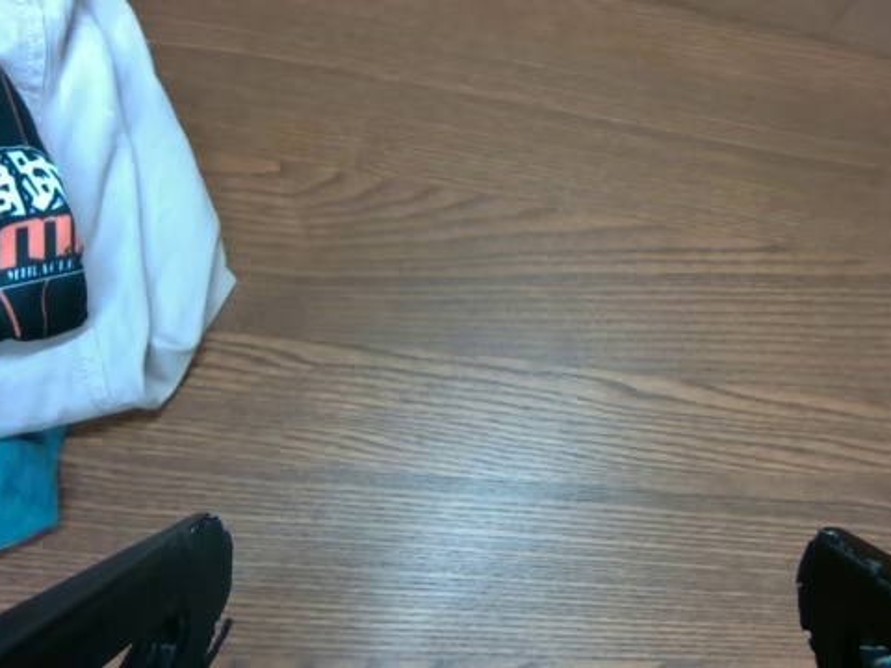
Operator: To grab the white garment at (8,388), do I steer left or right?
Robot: The white garment at (8,388)? left.
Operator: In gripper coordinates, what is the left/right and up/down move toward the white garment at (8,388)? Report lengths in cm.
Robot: Go 21.6 centimeters left and 5.9 centimeters down.
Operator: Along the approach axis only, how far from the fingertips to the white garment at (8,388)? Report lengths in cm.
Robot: Around 14.5 centimeters to go.
